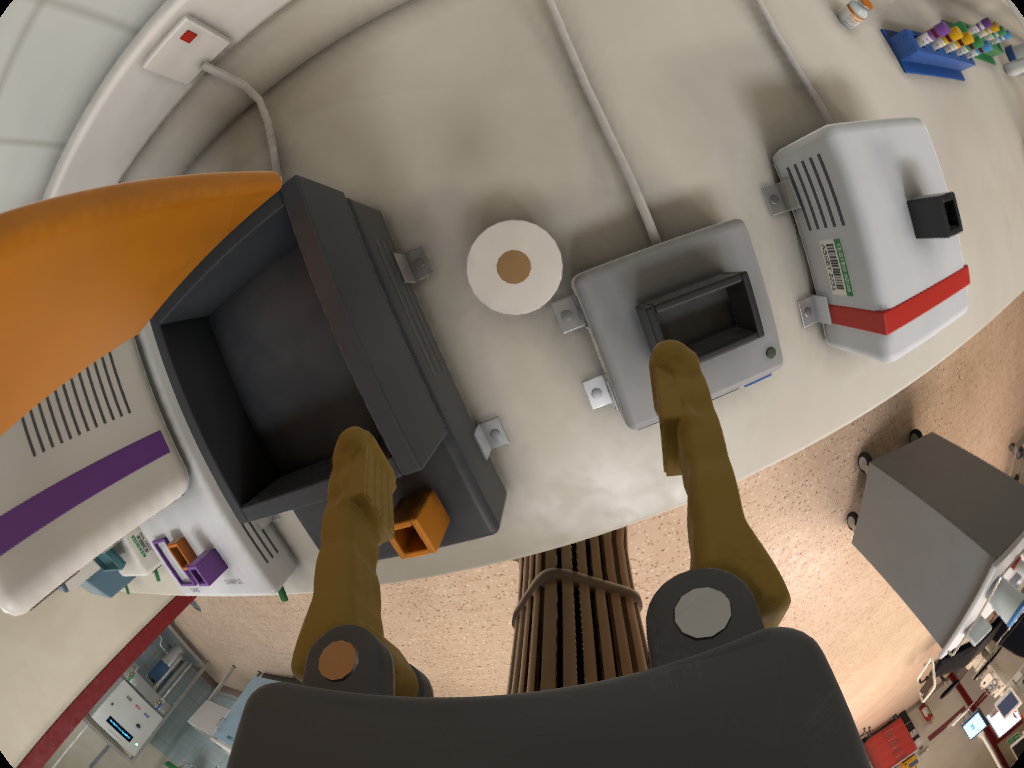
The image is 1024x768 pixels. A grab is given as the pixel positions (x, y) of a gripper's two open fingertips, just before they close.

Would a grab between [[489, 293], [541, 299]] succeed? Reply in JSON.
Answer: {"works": false, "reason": "too_narrow"}

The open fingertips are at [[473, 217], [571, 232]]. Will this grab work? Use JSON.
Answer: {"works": false, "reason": "slips"}

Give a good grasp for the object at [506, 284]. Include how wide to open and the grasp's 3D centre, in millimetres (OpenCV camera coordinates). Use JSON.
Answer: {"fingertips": [[489, 317], [545, 220]], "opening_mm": 90, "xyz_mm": [4, -91, 292]}

